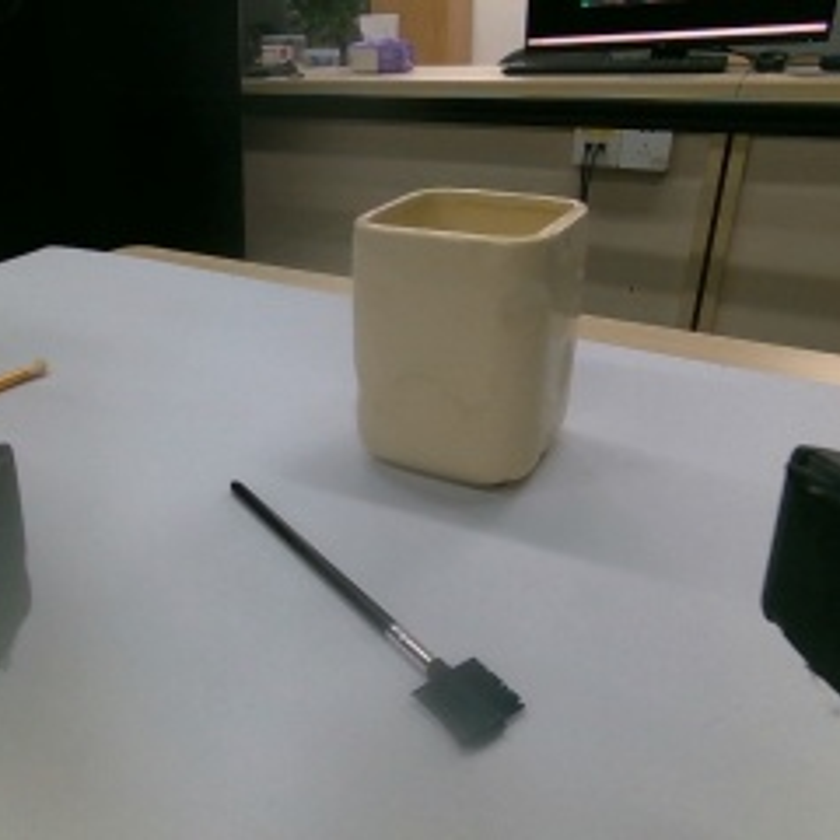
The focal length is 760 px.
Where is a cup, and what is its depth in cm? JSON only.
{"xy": [467, 253], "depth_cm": 27.8}
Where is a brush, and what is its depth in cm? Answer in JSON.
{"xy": [467, 694], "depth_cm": 22.6}
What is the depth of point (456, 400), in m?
0.305
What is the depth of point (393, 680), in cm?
23.6
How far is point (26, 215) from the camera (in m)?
1.515
